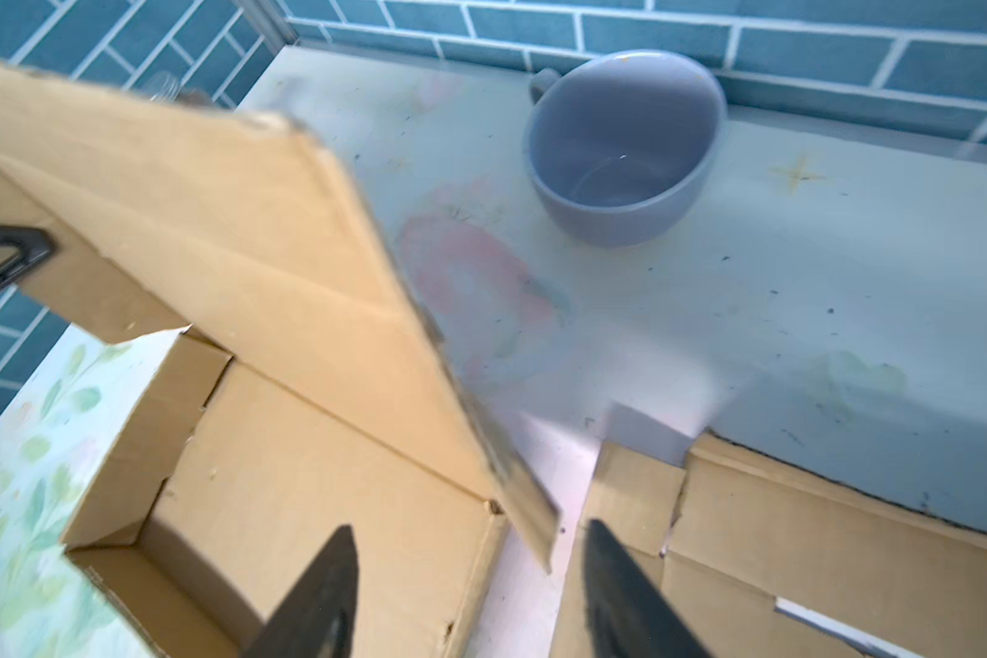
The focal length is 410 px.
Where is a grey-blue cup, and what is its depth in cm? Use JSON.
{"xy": [623, 145], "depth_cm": 31.9}
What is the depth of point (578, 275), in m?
0.314
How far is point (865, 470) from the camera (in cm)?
21.7
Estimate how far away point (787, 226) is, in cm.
27.8
